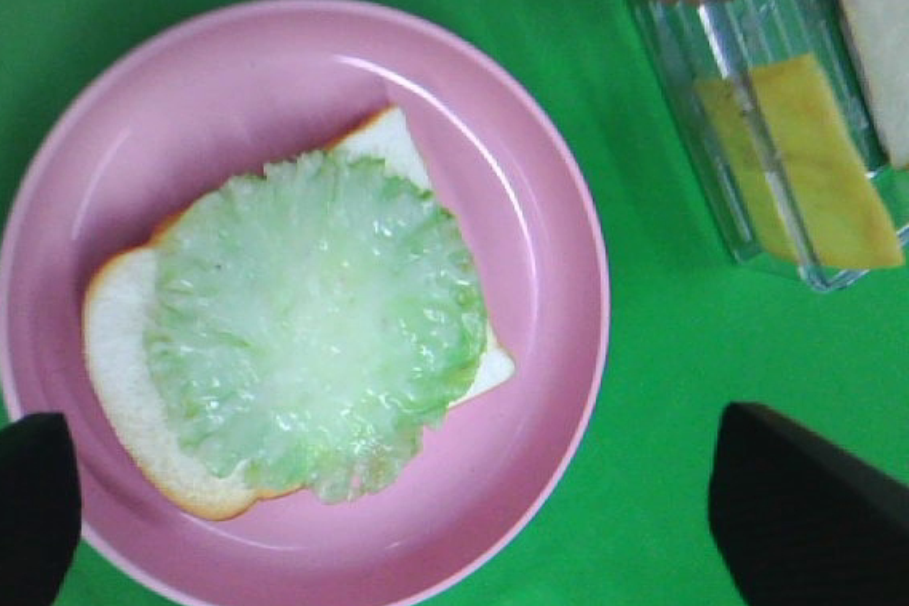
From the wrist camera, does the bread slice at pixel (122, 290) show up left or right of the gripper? The answer is left.
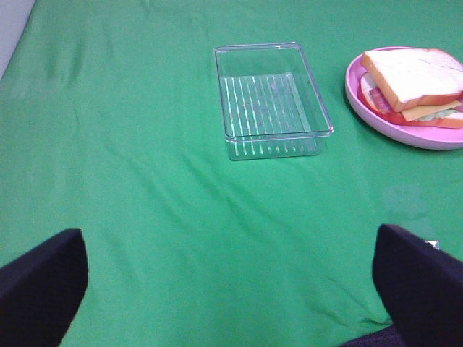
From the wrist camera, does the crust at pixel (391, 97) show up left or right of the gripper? The answer is right.
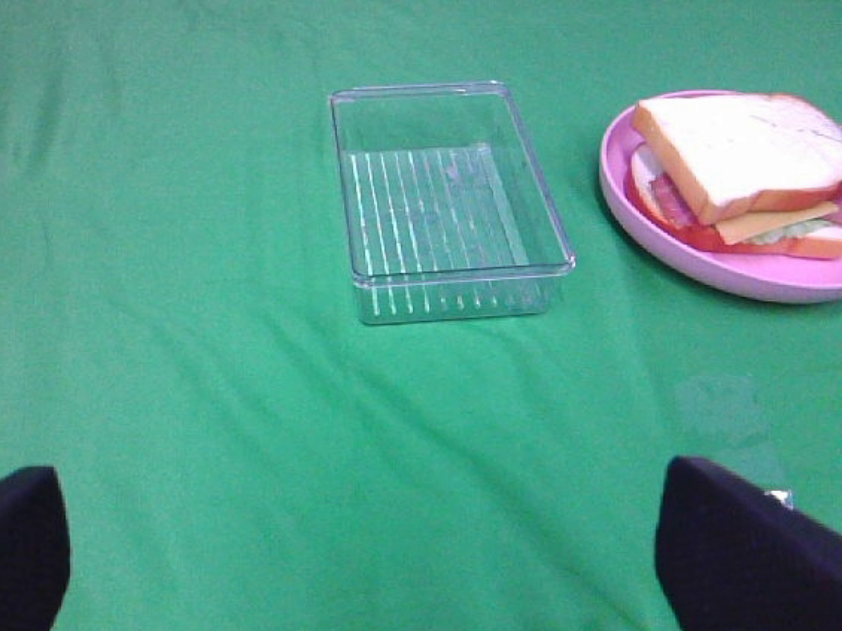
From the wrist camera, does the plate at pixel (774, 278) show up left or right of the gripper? The answer is right.
